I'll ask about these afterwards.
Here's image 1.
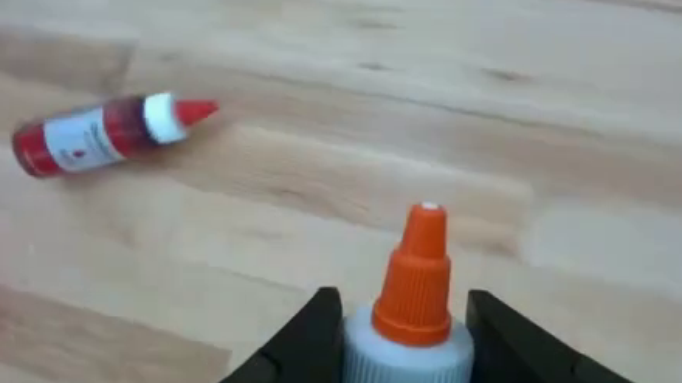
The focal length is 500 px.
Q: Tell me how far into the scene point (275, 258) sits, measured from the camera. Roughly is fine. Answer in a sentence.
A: The range from the camera to point (275, 258) is 29 cm.
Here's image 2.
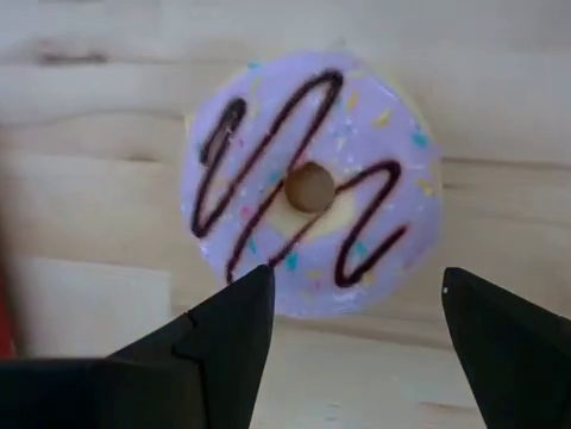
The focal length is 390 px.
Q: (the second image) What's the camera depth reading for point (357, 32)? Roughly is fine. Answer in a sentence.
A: By my estimate, point (357, 32) is 13 cm from the camera.
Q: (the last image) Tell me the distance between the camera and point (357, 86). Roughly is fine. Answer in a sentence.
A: The distance between the camera and point (357, 86) comes out to 10 cm.
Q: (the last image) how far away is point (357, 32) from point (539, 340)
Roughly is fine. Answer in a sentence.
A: The actual distance between point (539, 340) and point (357, 32) is close to 11 cm.
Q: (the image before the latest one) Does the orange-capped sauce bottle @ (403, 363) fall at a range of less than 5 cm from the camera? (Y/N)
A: N.
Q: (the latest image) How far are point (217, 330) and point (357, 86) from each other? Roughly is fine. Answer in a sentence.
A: The 3D distance between point (217, 330) and point (357, 86) comes to 7 cm.
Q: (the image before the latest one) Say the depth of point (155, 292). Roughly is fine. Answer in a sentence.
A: Seen from the camera, point (155, 292) lies at a depth of 30 cm.
